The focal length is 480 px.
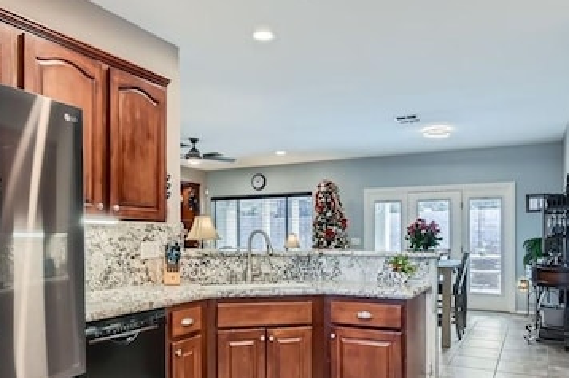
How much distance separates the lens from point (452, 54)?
12.5 feet

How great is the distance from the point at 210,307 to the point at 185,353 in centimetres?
33

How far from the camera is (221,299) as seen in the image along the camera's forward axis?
298 centimetres

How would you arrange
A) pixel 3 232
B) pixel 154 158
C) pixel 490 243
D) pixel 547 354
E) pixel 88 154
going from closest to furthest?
pixel 3 232, pixel 88 154, pixel 154 158, pixel 547 354, pixel 490 243

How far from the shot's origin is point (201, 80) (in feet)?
14.7

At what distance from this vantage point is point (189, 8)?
10.1 feet

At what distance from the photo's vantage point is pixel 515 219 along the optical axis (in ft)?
23.9

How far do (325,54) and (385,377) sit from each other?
244 cm

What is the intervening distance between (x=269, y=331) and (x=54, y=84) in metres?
1.89

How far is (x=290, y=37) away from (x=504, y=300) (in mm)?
5750

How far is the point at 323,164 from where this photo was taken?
29.5ft

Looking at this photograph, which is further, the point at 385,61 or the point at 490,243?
the point at 490,243

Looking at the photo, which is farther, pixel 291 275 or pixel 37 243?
pixel 291 275

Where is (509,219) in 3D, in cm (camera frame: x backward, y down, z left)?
(-732, 49, -349)

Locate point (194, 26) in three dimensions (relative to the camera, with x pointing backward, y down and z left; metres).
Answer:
(-3.33, -1.08, 0.60)

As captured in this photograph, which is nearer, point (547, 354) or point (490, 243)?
point (547, 354)

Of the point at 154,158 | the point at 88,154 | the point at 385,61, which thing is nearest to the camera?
the point at 88,154

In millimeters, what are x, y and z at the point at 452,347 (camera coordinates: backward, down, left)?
(-5131, 1760, -1863)

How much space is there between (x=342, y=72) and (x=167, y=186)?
6.13 feet

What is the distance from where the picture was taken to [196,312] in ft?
9.38

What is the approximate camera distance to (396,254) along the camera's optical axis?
132 inches

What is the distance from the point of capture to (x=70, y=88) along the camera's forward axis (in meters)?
2.66

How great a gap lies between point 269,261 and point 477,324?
4041 millimetres
